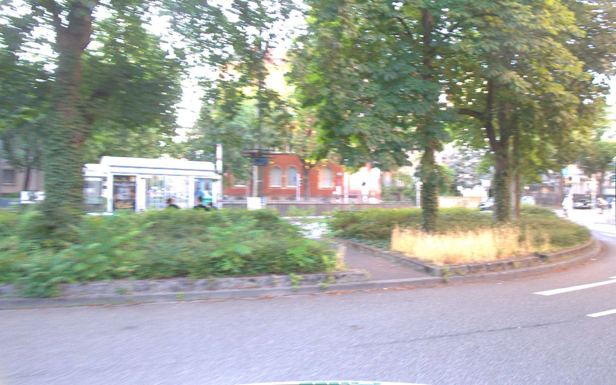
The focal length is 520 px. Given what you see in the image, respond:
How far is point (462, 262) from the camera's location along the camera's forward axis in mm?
10384

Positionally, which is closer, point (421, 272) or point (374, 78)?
point (421, 272)

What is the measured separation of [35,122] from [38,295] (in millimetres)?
3452

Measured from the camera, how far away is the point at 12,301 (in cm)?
735

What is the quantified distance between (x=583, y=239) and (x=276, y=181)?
5023 centimetres

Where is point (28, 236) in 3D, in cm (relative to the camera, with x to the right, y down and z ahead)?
(-503, 79, 916)

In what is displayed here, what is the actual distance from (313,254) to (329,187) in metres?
53.0

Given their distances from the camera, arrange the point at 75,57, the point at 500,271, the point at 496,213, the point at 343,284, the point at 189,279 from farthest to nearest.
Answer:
the point at 496,213 > the point at 500,271 > the point at 75,57 > the point at 343,284 > the point at 189,279

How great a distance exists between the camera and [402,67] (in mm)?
11557

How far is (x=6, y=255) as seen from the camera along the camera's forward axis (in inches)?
328

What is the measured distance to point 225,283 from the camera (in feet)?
26.6

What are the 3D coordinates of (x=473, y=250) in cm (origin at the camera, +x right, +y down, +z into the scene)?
(336, 122, 1086)

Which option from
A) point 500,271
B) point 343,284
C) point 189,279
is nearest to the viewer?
point 189,279

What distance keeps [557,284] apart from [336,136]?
6.32 meters

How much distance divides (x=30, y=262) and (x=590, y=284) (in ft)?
31.0

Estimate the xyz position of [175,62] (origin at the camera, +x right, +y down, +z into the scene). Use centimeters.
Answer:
(-316, -277, 1188)

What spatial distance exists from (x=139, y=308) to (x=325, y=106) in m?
8.48

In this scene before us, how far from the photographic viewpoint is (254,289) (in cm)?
809

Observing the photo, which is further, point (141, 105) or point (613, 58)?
point (613, 58)

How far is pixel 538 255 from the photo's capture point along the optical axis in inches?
465

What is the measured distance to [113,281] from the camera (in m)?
7.60

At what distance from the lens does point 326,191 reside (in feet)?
203
